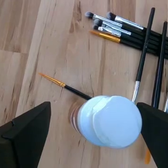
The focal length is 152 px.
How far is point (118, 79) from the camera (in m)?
0.189
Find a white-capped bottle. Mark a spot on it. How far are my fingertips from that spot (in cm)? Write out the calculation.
Where the fingertips would meet: pixel (93, 111), depth ≈ 11.0 cm
White-capped bottle: pixel (109, 120), depth ≈ 7.7 cm
Forward = object depth - fingertip depth = 7.7 - 11.0 = -3.3 cm
Right of the fingertips ≈ 0.5 cm
Down from the fingertips ≈ -0.1 cm
Total distance = √(forward² + right² + down²) = √((-3.3)² + 0.5² + (-0.1)²) = 3.3 cm
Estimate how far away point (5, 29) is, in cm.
18.4
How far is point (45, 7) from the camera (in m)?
0.197
